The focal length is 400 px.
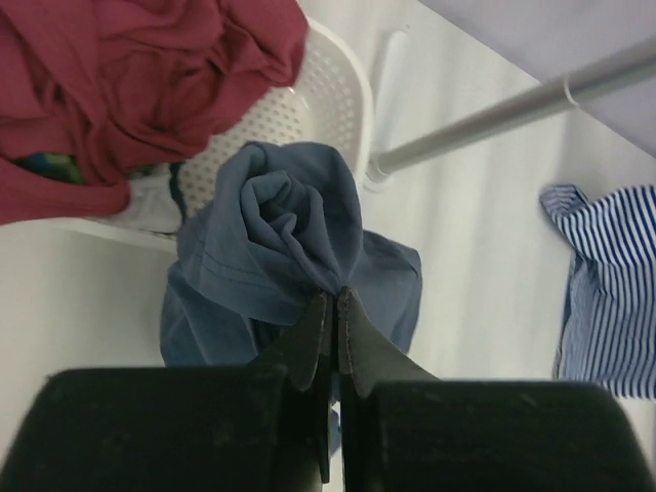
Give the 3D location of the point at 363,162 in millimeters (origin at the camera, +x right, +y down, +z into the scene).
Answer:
(29, -81, 384)

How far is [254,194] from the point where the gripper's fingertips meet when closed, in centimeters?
5.0

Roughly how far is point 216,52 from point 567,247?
596 millimetres

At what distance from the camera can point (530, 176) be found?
621 mm

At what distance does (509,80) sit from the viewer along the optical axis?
619mm

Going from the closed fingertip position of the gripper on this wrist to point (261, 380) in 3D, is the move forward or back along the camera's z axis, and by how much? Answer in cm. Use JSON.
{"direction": "back", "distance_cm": 11.5}

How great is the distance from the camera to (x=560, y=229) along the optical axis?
0.61 meters

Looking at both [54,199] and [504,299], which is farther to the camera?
[504,299]

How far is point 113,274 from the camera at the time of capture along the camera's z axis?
0.36 metres

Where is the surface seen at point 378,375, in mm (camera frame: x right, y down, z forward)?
(8, 24, 73)

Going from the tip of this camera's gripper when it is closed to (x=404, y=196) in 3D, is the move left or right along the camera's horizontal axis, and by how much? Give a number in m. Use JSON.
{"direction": "right", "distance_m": 0.090}

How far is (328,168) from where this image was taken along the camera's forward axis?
0.555ft

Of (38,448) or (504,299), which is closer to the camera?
(38,448)

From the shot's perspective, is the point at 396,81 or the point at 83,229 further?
the point at 396,81

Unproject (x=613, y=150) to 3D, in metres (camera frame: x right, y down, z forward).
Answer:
(0.515, -0.177, 0.728)

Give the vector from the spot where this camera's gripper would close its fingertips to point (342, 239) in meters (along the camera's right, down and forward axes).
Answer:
(0.003, -0.022, 0.012)

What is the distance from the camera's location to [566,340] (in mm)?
621

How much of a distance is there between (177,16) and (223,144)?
14.1cm

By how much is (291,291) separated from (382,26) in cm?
48.7

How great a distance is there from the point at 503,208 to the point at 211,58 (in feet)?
1.47

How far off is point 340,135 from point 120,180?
21.1cm

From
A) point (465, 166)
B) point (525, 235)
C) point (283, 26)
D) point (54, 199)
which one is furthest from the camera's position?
point (525, 235)

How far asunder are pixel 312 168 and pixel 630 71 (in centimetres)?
20.1

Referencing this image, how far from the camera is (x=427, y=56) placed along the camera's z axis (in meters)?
0.55

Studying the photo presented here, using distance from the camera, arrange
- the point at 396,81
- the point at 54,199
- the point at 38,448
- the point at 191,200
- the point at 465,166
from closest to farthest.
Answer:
the point at 38,448
the point at 54,199
the point at 191,200
the point at 396,81
the point at 465,166

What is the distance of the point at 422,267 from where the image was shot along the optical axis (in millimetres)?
516

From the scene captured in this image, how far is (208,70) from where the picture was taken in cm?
33.9
